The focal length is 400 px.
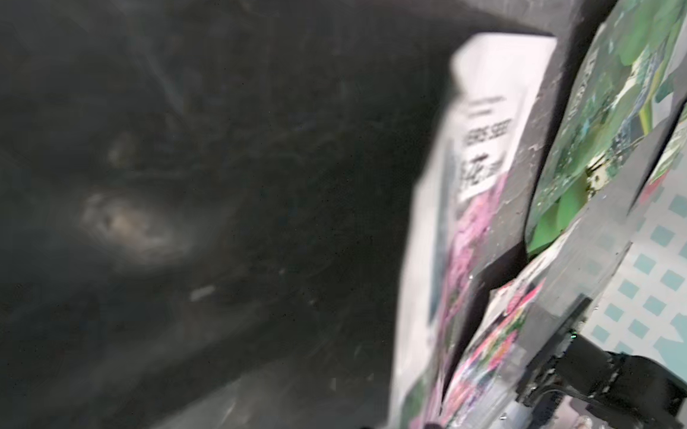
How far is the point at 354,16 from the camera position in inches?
2.68

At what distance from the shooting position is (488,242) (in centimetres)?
15.7

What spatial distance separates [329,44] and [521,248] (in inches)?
6.45

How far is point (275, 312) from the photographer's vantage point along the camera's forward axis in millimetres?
89

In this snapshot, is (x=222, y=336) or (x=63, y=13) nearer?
(x=63, y=13)

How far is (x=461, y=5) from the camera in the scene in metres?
0.083

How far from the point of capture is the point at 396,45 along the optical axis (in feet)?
0.251

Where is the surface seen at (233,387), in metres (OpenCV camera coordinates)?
(-0.024, 0.036, 0.091)

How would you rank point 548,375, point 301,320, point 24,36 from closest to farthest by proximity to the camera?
1. point 24,36
2. point 301,320
3. point 548,375

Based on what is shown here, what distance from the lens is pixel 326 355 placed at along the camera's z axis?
0.366ft

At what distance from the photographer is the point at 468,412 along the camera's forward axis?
1.003ft

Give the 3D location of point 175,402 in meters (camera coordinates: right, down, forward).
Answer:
(-0.032, 0.035, 0.082)

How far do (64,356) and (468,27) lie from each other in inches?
3.68

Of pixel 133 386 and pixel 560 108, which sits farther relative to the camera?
pixel 560 108

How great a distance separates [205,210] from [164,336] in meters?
0.023

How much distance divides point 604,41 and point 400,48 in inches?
4.08

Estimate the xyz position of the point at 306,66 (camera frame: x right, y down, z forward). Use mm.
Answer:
(-5, -22, 67)

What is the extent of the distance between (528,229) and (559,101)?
2.57 inches

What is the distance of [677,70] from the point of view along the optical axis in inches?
10.06

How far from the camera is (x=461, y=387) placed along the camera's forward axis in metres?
0.241

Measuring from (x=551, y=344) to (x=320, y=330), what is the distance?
0.506 meters

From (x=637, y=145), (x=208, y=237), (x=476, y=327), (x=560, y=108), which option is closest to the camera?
(x=208, y=237)

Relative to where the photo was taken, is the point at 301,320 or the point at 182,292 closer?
the point at 182,292
